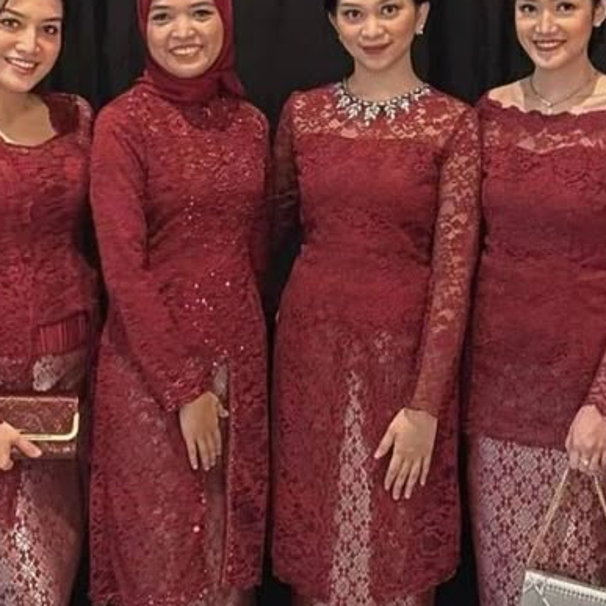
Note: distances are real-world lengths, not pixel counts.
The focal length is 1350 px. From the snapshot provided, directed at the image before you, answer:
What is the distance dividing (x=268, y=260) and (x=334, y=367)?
0.24 metres

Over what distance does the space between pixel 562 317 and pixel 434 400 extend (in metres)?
0.24

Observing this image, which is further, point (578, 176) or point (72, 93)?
point (72, 93)

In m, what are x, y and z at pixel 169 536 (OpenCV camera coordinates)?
(-0.20, 0.36, 2.08)

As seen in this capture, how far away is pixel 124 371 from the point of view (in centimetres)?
205

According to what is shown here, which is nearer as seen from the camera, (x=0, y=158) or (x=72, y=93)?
(x=0, y=158)

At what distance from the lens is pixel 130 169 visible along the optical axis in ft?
6.59

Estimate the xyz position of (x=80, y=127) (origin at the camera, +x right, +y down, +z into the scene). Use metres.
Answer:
(-0.34, -0.27, 2.14)

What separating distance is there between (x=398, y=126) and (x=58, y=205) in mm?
528

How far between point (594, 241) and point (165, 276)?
65 cm

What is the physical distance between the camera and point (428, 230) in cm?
211

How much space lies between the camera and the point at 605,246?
2.05 meters

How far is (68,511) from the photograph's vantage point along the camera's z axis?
2.10 meters

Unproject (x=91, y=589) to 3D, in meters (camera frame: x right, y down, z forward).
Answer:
(-0.33, 0.45, 2.11)

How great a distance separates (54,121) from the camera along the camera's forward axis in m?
2.12

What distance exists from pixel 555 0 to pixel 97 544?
42.4 inches

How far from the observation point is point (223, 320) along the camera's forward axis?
81.8 inches

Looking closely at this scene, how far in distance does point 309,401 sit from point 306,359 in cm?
7

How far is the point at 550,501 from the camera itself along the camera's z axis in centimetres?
212

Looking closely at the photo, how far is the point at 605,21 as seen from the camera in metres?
2.33
